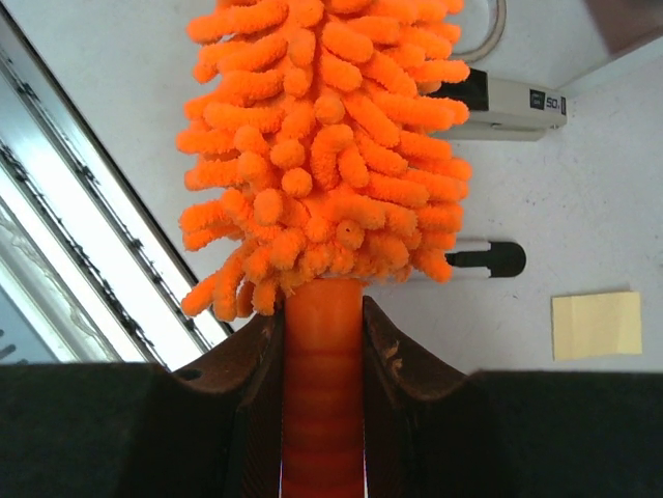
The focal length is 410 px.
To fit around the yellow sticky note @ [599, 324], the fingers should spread 4.9 cm.
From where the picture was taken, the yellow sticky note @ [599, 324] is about 33.1 cm away.
